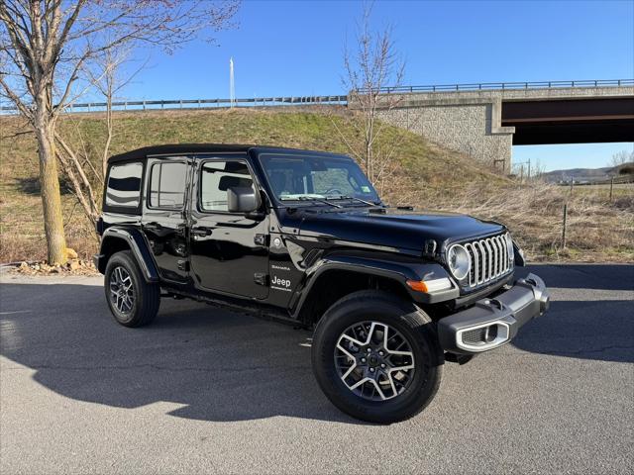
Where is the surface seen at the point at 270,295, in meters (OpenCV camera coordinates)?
(-0.37, 0.47, 3.72)

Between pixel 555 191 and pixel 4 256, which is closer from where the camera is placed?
pixel 4 256

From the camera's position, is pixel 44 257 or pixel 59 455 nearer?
pixel 59 455

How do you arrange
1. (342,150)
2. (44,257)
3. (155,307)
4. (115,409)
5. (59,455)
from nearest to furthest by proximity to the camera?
(59,455), (115,409), (155,307), (44,257), (342,150)

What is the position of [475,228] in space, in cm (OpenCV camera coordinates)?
(122, -7, 351)

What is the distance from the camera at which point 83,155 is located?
11586mm

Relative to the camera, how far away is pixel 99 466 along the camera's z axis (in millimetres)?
2619

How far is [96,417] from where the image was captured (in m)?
3.20

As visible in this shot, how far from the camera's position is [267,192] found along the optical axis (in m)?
3.73

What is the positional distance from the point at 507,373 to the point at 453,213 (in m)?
1.46

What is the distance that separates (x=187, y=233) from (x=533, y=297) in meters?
3.04

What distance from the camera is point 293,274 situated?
354cm

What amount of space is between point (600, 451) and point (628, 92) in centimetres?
4483

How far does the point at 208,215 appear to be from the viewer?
4.14 m

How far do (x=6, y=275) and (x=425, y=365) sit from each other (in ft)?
27.7

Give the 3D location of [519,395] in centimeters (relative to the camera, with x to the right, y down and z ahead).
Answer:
(148, 116, 337)

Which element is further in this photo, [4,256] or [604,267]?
[4,256]

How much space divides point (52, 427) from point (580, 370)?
13.1 feet

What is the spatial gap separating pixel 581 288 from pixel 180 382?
561 centimetres

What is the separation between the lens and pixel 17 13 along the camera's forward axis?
303 inches

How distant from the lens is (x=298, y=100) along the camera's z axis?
43719 mm

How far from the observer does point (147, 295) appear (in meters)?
4.94

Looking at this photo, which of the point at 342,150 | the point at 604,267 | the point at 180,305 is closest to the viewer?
the point at 180,305
